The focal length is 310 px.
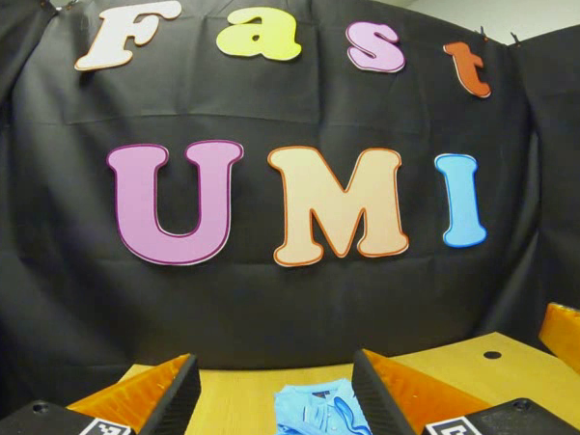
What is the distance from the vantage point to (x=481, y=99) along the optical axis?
78.0cm

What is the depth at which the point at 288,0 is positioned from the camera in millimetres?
795

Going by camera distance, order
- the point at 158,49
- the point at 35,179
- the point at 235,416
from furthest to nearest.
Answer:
the point at 158,49 > the point at 35,179 > the point at 235,416

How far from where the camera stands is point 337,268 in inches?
27.52

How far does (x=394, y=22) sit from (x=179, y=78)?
0.743m

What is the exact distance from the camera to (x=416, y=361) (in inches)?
26.27

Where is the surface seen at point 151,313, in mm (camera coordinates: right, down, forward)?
(-328, 259, 644)

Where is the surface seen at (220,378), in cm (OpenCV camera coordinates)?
(-16.3, 43.5, 62.8)

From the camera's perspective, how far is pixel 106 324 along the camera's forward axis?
62.5 cm

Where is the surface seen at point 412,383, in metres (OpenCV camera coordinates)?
(0.050, 0.075, 0.099)

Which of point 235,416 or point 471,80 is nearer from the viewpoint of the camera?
point 235,416

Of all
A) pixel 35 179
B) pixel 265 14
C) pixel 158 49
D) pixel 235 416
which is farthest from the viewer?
pixel 265 14

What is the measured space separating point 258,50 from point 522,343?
1.214 meters

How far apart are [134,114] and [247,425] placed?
2.679 ft

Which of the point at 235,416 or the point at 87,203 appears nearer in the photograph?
the point at 235,416

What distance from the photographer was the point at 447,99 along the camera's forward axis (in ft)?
2.508

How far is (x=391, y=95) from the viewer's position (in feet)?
2.473

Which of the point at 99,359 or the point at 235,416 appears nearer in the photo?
the point at 235,416

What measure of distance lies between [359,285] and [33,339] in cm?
88.3

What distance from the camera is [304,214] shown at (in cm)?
68.8

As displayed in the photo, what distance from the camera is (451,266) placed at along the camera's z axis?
73.1 cm

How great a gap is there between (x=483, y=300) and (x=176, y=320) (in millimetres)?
853

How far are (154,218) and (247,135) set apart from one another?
0.302 m
